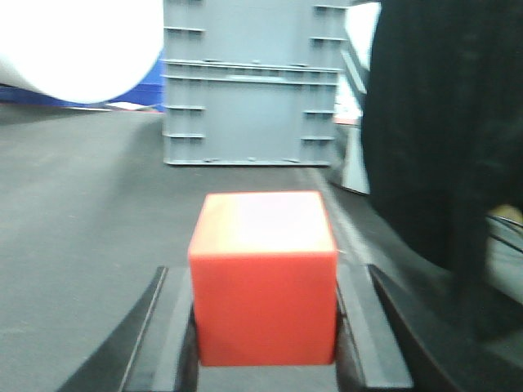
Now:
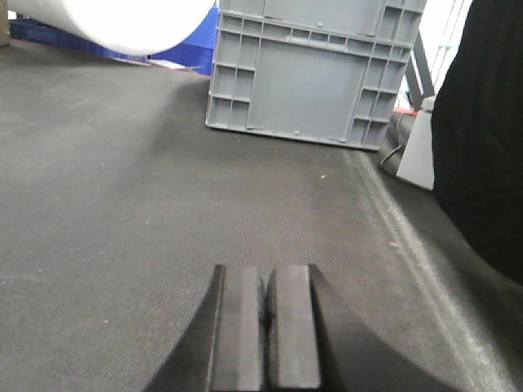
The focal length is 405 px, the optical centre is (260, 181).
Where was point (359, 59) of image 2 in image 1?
[296, 87]
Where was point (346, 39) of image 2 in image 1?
[280, 71]
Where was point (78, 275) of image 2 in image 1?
[58, 322]
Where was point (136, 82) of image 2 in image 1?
[97, 130]
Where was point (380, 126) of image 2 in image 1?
[326, 143]
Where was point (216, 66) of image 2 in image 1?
[168, 109]
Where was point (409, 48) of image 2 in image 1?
[337, 72]
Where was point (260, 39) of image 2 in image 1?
[204, 81]
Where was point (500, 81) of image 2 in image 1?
[398, 104]
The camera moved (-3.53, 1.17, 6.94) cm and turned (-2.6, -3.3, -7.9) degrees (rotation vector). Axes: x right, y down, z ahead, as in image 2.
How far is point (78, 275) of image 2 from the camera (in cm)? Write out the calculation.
Match in image 1: (58, 322)
Lens distortion: small
Corrected for the turn = (58, 322) rotated by (2.6, 3.3, 7.9) degrees = (73, 272)
Disparity in x = 73 - 78 = -5 px, too small to triangulate
Estimated depth ≈ 38.7 cm
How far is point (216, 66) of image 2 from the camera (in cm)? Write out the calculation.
Match in image 1: (168, 109)
Lens distortion: small
Corrected for the turn = (168, 109) rotated by (2.6, 3.3, 7.9) degrees = (203, 80)
Disparity in y = 80 - 66 = 14 px
Pixels from centre = 80 - 181 = -101 px
Depth = (focal length × move down - pixels from centre × move ahead) / disparity = (405 × 1.17 - (-101) × 6.94) / 14 = (473.85 - (-700.94)) / 14 = 1174.79 / 14 = 83.9 cm
